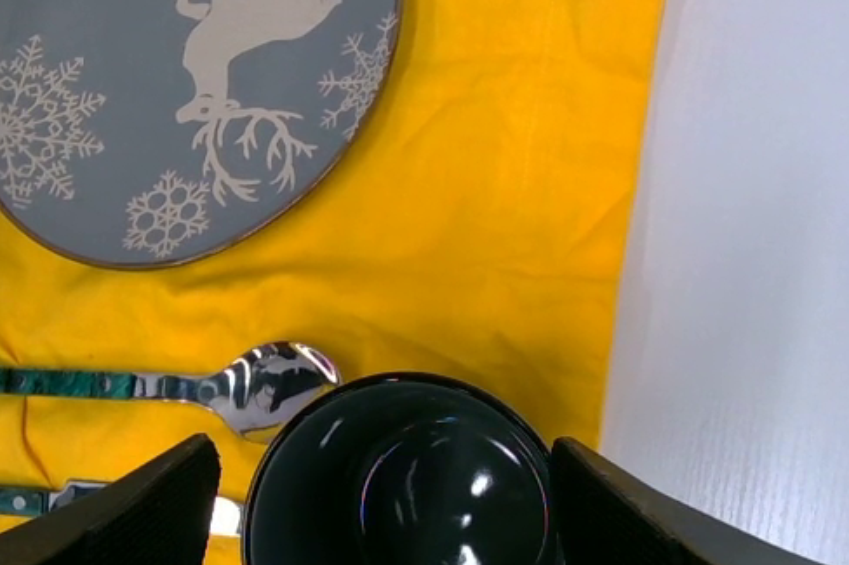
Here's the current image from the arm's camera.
Input: Find: distance between gripper tips and the mug.
Output: 4.5 inches
Input: Give the horizontal offset in the image from the fingertips to the plate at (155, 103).
Output: left: 4.1 inches
Input: How far must you still advance to be level with the plate?
Output: 8.0 inches
